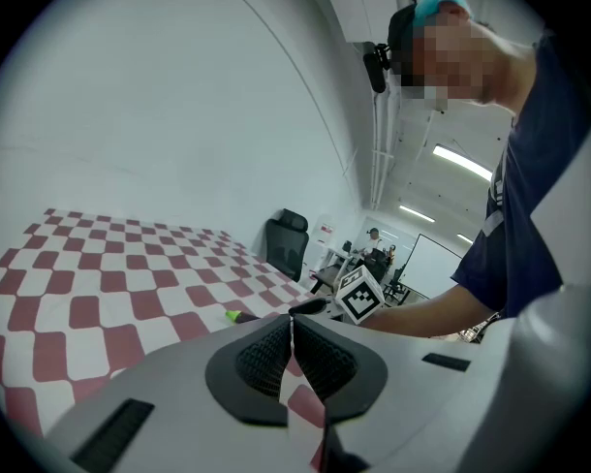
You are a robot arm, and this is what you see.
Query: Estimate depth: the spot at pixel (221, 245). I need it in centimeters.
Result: 72.0 cm
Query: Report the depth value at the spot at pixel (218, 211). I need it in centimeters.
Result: 87.0 cm
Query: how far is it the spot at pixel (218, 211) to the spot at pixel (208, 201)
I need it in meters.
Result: 0.104 m
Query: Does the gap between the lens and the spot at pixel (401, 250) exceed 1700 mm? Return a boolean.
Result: True
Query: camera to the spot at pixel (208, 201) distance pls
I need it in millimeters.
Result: 782 mm
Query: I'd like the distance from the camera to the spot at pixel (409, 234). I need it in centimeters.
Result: 419.0 cm
